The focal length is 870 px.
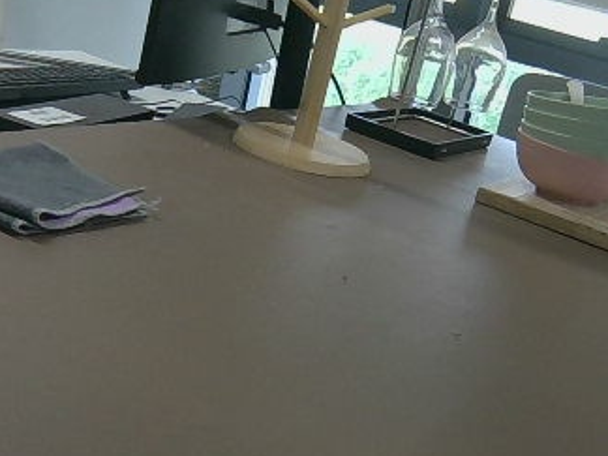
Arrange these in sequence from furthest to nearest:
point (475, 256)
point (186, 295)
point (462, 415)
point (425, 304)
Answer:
1. point (475, 256)
2. point (425, 304)
3. point (186, 295)
4. point (462, 415)

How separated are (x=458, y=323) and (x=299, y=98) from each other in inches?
24.98

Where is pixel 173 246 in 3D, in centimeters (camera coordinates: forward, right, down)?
(59.7, -8.9, 1.3)

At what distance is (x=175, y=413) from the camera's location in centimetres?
39.8

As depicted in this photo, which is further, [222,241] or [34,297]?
[222,241]

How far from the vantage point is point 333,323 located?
0.534 m

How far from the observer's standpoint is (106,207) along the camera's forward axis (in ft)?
2.004

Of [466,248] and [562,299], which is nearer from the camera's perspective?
[562,299]

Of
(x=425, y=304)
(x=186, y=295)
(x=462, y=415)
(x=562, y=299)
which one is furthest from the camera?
(x=562, y=299)

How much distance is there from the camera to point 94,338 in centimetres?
44.9

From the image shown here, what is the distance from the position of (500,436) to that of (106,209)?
1.027 ft

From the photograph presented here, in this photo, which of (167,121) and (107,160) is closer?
(107,160)

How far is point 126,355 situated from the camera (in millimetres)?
440

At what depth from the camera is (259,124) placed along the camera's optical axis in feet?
3.155

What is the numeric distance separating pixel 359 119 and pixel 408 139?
0.074m

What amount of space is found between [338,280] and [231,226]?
0.340 feet

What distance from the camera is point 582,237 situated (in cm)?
85.5

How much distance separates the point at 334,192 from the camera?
0.820 metres

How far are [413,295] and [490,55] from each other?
0.663 metres

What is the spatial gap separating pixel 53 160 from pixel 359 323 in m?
0.280

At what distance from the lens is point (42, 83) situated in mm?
1308

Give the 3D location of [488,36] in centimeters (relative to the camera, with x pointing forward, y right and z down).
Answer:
(117.5, 24.6, -25.3)

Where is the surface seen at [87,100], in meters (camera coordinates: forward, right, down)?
(1.109, -0.269, -0.158)
